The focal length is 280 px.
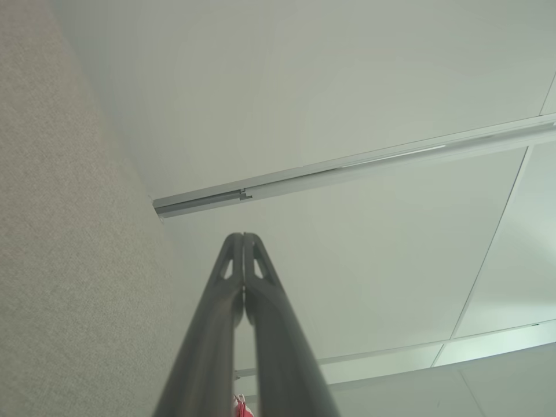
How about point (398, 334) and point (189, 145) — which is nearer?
point (189, 145)

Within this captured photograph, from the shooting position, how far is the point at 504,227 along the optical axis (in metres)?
0.953

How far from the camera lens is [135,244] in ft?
1.040

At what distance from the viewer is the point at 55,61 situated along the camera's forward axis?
9.81 inches

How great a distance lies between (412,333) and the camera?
1.283 m

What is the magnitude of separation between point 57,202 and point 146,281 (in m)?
0.148

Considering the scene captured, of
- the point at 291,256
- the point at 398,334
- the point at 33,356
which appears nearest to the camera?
the point at 33,356

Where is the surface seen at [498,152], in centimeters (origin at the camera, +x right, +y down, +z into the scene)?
(57.2, -14.5, 80.0)

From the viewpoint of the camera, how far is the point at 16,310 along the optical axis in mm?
147

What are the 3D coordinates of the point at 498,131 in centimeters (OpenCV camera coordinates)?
(54.1, -19.0, 75.6)

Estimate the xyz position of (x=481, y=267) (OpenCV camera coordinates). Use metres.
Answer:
(0.716, 0.210, 1.067)

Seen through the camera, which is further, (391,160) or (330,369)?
(330,369)

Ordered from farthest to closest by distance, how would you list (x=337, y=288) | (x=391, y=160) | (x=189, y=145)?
(x=337, y=288)
(x=391, y=160)
(x=189, y=145)

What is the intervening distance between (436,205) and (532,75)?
368mm

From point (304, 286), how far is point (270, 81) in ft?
2.247

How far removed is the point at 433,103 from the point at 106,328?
30.13 inches

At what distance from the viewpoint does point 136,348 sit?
26.5 centimetres

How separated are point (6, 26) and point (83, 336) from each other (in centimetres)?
24.5

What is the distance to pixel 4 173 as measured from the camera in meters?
0.161

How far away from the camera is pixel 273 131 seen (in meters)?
0.672

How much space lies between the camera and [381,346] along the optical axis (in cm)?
131.3

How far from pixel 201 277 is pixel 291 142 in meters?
0.529

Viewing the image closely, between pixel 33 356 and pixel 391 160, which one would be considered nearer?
pixel 33 356
